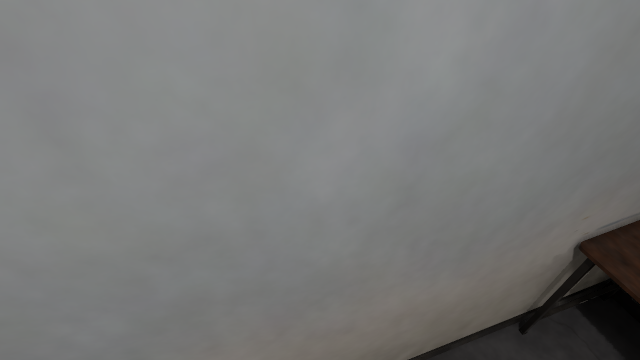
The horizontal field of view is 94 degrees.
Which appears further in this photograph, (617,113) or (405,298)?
(405,298)

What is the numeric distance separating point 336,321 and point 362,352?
384 mm

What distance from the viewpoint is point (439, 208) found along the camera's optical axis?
25.52 inches

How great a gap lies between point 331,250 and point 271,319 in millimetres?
276

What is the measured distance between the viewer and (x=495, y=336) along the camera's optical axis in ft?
5.088

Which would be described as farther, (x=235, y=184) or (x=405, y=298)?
(x=405, y=298)

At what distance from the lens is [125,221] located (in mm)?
424

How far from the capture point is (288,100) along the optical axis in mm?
378

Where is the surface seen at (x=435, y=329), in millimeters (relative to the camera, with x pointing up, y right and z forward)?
(-619, 478, 1248)

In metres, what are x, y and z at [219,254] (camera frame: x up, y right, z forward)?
(-0.131, -0.177, 0.530)

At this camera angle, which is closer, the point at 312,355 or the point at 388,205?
the point at 388,205

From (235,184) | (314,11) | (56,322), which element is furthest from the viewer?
(56,322)

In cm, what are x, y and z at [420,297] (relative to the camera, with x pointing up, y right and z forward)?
(-37.4, 32.0, 95.9)

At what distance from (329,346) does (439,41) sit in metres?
0.963

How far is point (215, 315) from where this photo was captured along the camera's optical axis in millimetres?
659

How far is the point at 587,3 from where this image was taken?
418mm

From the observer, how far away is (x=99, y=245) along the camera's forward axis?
1.436 ft

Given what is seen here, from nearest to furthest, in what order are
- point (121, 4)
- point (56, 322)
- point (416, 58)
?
point (121, 4) → point (416, 58) → point (56, 322)

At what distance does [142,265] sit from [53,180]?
0.196m

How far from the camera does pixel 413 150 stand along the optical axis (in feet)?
1.659

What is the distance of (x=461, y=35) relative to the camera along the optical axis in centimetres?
39.1

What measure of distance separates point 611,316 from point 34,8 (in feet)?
7.686

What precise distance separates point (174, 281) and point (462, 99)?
576 millimetres
